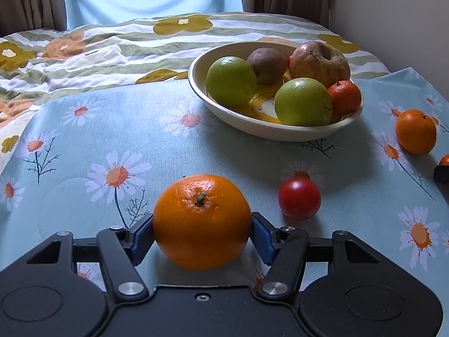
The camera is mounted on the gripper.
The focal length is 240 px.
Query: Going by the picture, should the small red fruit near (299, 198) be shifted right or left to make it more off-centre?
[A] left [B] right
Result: B
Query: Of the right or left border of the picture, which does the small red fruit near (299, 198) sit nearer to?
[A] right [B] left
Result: A
